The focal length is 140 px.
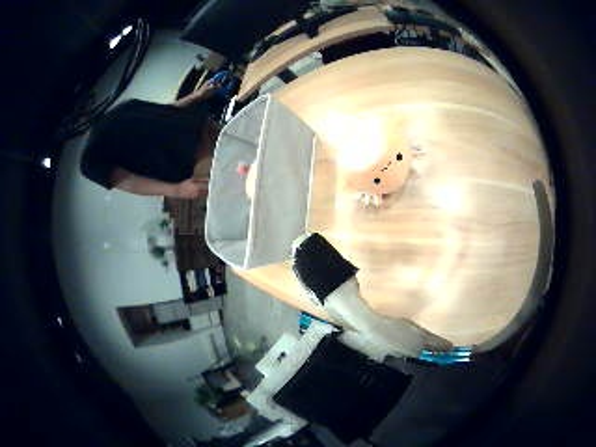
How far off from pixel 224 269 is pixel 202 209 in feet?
3.734

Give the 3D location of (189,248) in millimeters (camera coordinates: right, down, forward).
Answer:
(-1613, 440, 1813)

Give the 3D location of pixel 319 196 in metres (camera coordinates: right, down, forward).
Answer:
(0.056, -0.053, 0.317)

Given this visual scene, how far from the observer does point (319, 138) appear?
32.0 centimetres

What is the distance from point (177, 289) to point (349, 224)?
2.830 metres

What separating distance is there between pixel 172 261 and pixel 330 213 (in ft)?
8.489

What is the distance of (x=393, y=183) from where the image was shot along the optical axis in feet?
0.572

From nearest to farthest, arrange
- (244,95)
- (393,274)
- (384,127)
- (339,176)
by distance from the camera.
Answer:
(384,127) → (393,274) → (339,176) → (244,95)

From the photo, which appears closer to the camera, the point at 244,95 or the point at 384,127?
the point at 384,127

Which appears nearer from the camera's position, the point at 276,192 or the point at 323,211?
the point at 276,192

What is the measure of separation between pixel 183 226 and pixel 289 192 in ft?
6.959

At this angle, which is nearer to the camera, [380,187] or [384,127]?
[384,127]

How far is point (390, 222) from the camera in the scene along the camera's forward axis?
224 millimetres

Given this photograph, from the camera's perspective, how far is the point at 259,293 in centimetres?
165.5

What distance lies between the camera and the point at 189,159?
544mm

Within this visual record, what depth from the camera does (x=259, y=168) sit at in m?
0.208

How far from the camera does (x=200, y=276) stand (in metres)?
1.979

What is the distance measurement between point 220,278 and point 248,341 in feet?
4.103

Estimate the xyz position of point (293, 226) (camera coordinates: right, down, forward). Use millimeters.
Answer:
(-3, 14, 293)

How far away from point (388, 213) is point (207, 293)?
114.26 inches

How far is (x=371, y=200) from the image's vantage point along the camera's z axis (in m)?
0.217

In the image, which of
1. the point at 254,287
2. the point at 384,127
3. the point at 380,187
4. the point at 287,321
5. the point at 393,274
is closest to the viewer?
the point at 384,127

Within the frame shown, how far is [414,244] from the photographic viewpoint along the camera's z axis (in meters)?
0.195
